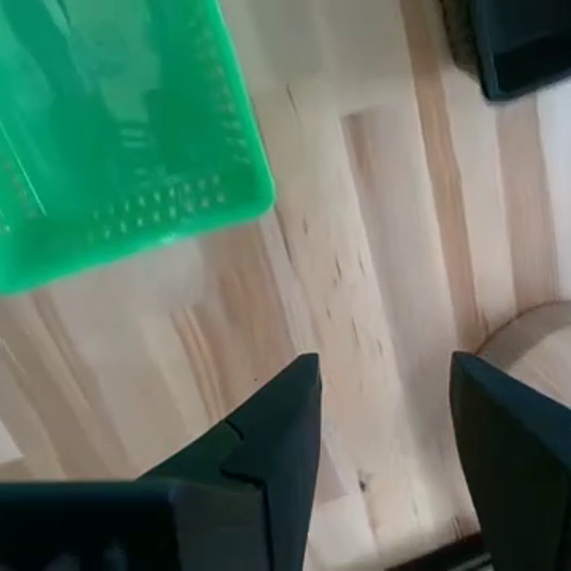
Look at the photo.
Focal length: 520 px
Identify whether the green basket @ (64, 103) is left or right of the gripper in the image.
To bring the tool in line with the green basket, nudge it left.
if the hand moves 21 cm straight ahead, does it still fall short of the green basket
Write 1 for yes and 0 for no.
0
I'd like to know the vertical offset, gripper frame, from my fingers' line to the green basket. Measure in centimeters.
In the wrist view, the vertical jog that puts the tool tip in line with the green basket is 5.2 cm up.
